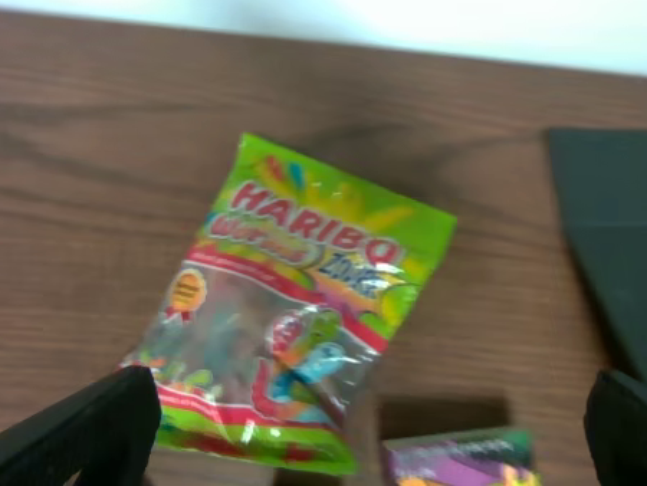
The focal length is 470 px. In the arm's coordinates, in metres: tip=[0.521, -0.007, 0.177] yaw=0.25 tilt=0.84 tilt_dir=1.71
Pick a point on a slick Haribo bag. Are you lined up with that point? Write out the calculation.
Slick Haribo bag: pixel (318, 248)
Going straight down, the gripper lands at: (329, 405)
Error right in the picture ≈ -0.009 m
Error up in the picture ≈ 0.085 m
Picture right, in the arm's axes = (cos(yaw), sin(yaw)) = (cos(0.25), sin(0.25)) = (0.969, 0.247)
Picture up, in the arm's axes = (-sin(yaw), cos(yaw)) = (-0.247, 0.969)
Move = error right · picture right + error up · picture up = -0.009 · (0.969, 0.247) + 0.085 · (-0.247, 0.969) = (-0.030, 0.080) m
Target = tip + move = (0.521, -0.007) + (-0.030, 0.080) = (0.491, 0.073) m
Distance to move = √((-0.030)² + 0.080²) = 0.085 m
Lined up (within 0.02 m)? 0.085 ≥ 0.02, so no
